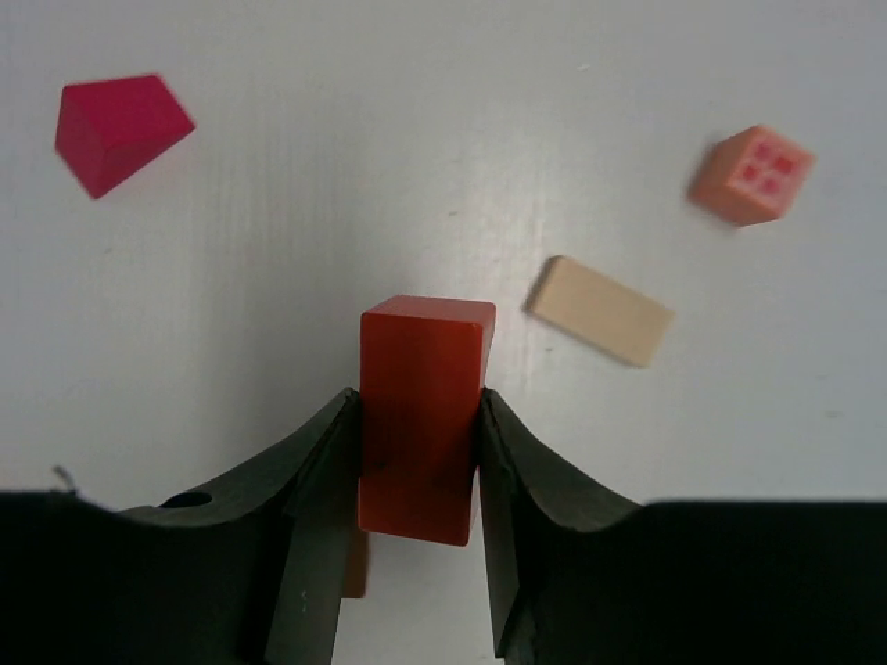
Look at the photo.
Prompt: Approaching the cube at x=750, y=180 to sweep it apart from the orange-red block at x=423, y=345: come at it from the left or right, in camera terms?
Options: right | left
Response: left

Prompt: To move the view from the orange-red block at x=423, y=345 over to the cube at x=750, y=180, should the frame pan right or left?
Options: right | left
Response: right

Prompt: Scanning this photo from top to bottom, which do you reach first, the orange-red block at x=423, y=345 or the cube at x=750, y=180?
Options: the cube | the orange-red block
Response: the cube

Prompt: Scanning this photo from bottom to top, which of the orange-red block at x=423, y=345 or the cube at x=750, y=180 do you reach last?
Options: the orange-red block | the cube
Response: the cube

